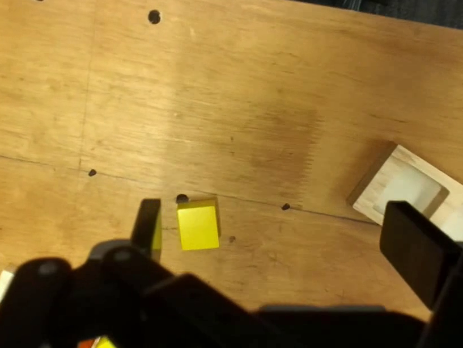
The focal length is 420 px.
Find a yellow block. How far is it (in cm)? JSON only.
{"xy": [198, 229], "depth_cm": 29.6}
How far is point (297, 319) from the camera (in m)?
0.093
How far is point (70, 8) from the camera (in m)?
0.283
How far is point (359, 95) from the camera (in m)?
0.287
